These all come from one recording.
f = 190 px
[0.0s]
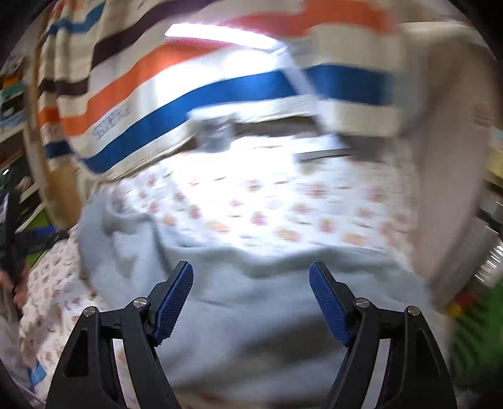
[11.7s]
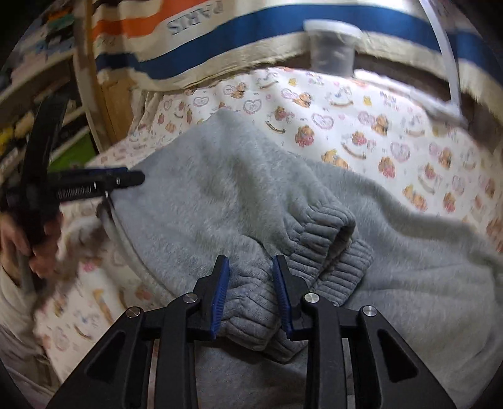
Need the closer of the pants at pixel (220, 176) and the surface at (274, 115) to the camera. the pants at pixel (220, 176)
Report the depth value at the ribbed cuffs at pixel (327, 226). 12.0 cm
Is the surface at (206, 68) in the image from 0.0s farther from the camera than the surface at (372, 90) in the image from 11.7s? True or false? true
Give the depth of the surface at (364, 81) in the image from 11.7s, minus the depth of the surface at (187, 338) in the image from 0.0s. 5.5 cm
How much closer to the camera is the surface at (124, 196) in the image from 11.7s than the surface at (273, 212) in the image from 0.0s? 19.4 cm
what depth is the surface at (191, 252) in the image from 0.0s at 34.6 cm
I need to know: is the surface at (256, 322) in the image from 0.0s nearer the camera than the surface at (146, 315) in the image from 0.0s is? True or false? false
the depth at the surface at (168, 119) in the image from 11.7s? 44.2 cm
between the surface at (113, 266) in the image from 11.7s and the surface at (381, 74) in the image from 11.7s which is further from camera the surface at (381, 74) in the image from 11.7s
